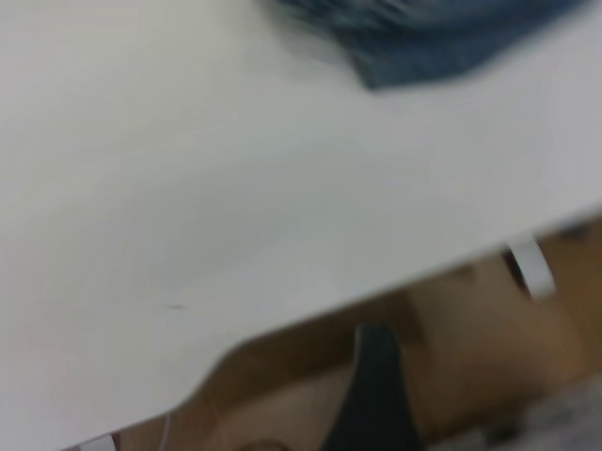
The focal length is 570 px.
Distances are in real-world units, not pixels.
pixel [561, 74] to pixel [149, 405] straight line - 37.9 cm
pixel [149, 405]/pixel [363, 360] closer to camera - pixel [363, 360]
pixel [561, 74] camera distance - 44.4 cm
